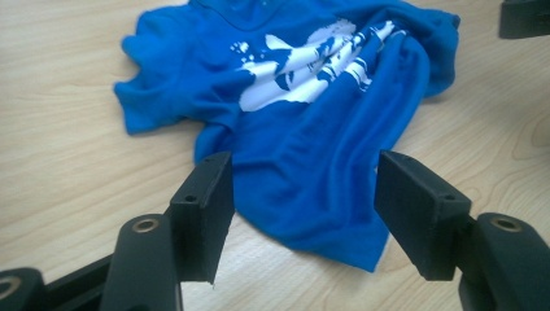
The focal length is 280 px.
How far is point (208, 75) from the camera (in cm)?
20.9
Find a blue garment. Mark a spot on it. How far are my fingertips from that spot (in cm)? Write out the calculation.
Where the fingertips would meet: pixel (300, 171), depth ≈ 11.2 cm
Blue garment: pixel (304, 75), depth ≈ 22.7 cm
Forward = object depth - fingertip depth = 22.7 - 11.2 = 11.5 cm
Right of the fingertips ≈ 1.4 cm
Down from the fingertips ≈ -7.1 cm
Total distance = √(forward² + right² + down²) = √(11.5² + 1.4² + (-7.1)²) = 13.6 cm
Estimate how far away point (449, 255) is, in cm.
7.3
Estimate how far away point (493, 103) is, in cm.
26.0
